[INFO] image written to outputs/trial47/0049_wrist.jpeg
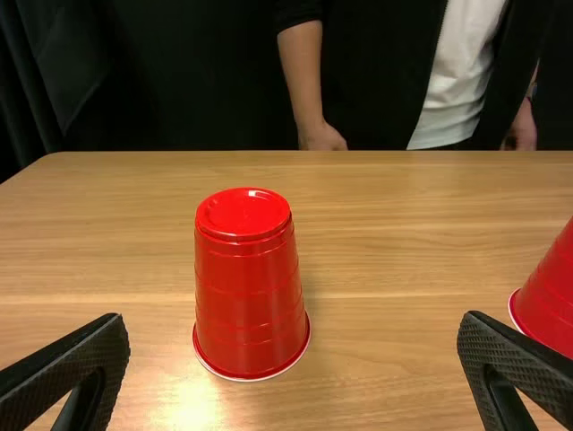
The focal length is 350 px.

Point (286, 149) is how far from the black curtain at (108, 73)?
I get 331 millimetres.
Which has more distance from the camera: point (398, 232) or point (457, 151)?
Point (457, 151) is the more distant one.
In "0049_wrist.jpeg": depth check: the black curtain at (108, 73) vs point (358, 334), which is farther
The black curtain at (108, 73) is the farther one.
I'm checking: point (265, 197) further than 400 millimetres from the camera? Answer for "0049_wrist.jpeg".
No
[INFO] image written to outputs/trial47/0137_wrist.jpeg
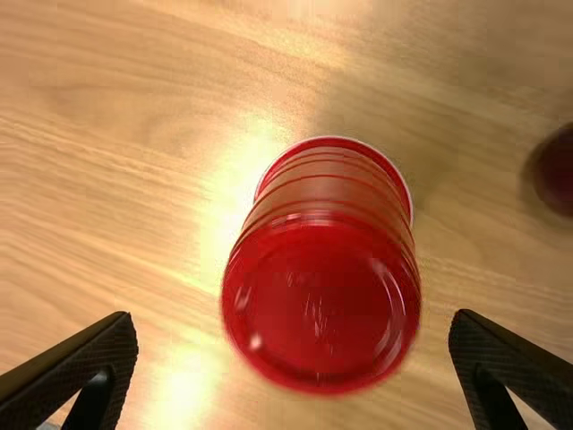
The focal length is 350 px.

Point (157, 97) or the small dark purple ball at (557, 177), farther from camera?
point (157, 97)
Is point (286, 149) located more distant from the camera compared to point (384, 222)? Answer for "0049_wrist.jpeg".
Yes
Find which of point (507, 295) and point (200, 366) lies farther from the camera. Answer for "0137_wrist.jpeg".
That's point (200, 366).
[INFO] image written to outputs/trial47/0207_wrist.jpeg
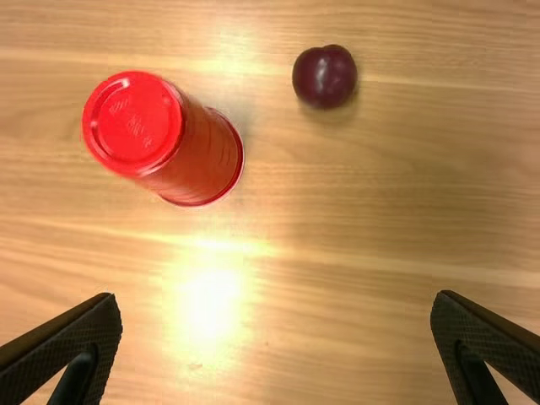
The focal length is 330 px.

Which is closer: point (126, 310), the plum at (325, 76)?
Going with the plum at (325, 76).
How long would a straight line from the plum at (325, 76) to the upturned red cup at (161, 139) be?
Close to 138 millimetres.
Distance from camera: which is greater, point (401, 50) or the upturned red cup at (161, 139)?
Point (401, 50) is more distant.
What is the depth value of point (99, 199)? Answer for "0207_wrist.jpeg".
Maybe 308 millimetres.
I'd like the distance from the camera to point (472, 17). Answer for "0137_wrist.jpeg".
I'd estimate 175 millimetres.
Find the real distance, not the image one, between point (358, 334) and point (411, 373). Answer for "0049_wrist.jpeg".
Best guess: 48 millimetres.
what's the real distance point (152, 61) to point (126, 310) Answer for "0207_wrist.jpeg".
234 millimetres or so.
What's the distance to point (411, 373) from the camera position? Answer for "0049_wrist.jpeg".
It's 252 millimetres away.
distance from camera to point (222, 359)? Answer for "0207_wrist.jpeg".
Somewhere near 294 millimetres.
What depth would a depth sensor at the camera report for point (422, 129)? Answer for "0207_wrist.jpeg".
290 millimetres or so.
